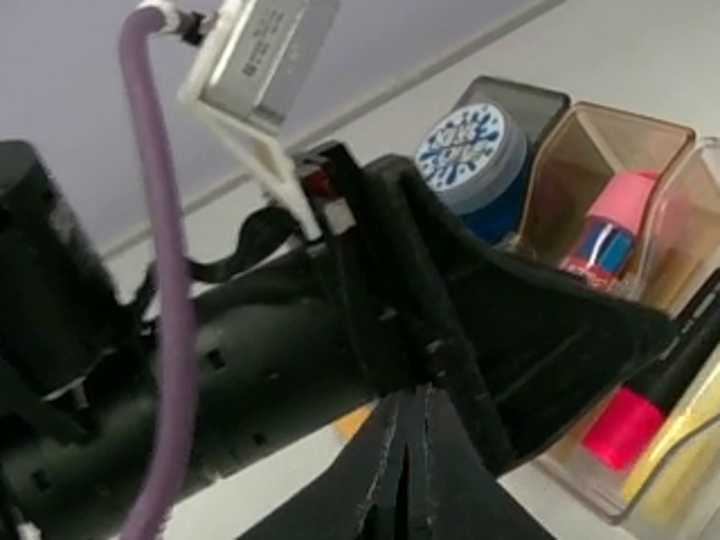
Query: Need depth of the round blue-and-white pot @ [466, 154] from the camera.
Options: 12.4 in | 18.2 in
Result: 18.2 in
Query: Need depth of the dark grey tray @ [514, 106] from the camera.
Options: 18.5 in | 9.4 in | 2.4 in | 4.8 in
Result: 18.5 in
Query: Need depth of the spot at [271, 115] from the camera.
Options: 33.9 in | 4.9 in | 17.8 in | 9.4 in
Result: 9.4 in
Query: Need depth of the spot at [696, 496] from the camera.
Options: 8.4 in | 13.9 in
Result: 13.9 in
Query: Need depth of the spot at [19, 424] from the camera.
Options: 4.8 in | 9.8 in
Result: 9.8 in
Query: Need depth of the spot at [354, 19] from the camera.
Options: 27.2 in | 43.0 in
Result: 27.2 in
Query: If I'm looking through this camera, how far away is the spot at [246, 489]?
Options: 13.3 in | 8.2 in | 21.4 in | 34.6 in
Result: 21.4 in
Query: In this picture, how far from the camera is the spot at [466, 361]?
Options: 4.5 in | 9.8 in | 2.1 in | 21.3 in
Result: 9.8 in
